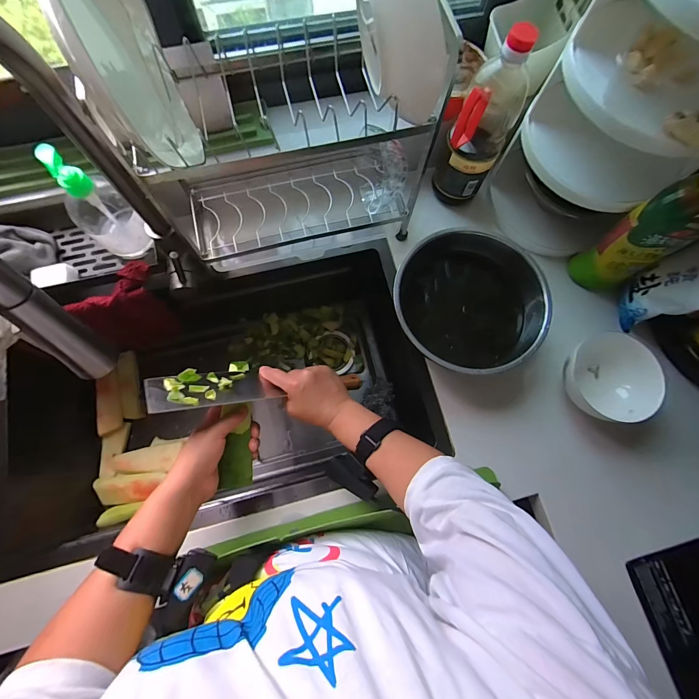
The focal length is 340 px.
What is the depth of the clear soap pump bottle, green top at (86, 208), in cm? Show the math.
Opposite edges: (36, 145), (143, 257)
Actual span ≈ 20.9 cm
Apparent span = √((143 - 36)² + (257 - 145)²) = 155 px
Distance = focal length × actual span / apparent span = 340 × 20.9 / 155 = 45.8 cm
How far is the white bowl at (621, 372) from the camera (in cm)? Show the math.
Opposite edges: (563, 379), (665, 379)
Actual span ≈ 15.4 cm
Apparent span = 665 - 563 = 102 px
Distance = focal length × actual span / apparent span = 340 × 15.4 / 102 = 51.3 cm
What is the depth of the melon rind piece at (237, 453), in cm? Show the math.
Opposite edges: (237, 404), (235, 489)
Actual span ≈ 11.8 cm
Apparent span = √((237 - 235)² + (489 - 404)²) = 85 px
Distance = focal length × actual span / apparent span = 340 × 11.8 / 85 = 47.2 cm
